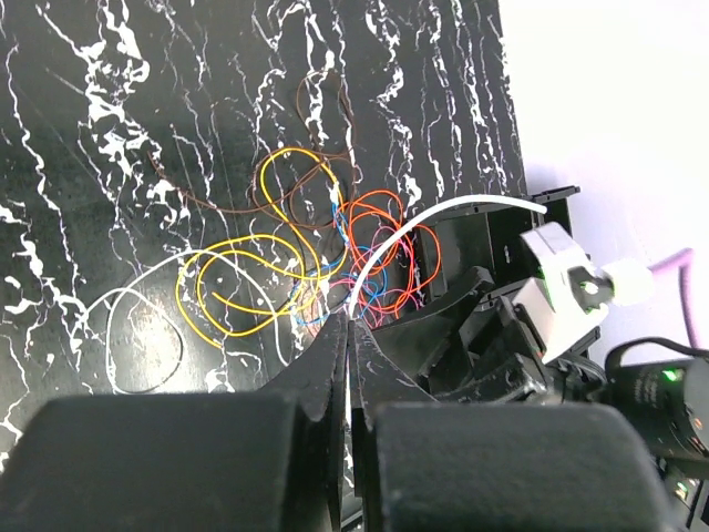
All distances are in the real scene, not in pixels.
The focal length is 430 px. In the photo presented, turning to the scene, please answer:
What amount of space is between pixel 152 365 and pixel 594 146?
2.308 feet

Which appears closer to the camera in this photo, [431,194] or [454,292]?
[454,292]

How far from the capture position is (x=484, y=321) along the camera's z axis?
31.3cm

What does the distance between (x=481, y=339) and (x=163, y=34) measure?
40.2 centimetres

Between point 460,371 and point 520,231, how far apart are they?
38.1cm

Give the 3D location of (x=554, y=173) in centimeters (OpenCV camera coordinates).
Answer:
(34.7, -16.9, 75.2)

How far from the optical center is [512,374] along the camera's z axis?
0.779 feet

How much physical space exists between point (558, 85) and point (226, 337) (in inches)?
25.95

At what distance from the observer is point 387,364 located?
0.10 meters

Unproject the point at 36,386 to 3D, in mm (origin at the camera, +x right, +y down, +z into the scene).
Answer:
(-262, 95, 349)

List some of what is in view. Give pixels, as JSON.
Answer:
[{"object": "brown wire", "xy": [297, 101]}, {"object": "thin white cable", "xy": [444, 204]}]

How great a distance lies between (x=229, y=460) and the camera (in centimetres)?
3.8

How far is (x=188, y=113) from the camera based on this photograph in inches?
16.59

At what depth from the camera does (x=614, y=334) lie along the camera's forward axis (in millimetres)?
732

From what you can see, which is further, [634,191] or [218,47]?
[634,191]

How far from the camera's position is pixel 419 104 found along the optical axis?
0.60 m

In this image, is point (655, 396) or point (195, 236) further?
point (195, 236)

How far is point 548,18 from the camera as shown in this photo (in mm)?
700
